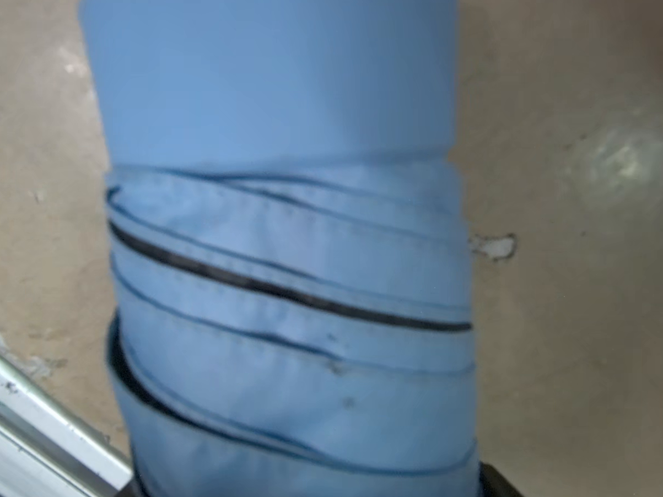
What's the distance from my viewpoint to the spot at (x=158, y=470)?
Estimated at 2.3 in.

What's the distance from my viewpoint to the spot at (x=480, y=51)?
Estimated at 2.9 in.

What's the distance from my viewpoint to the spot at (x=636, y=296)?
Estimated at 3.5 in.

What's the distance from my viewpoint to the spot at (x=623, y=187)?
Estimated at 3.2 in.

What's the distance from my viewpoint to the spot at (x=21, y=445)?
Estimated at 4.0 in.

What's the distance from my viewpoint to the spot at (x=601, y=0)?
Estimated at 2.8 in.

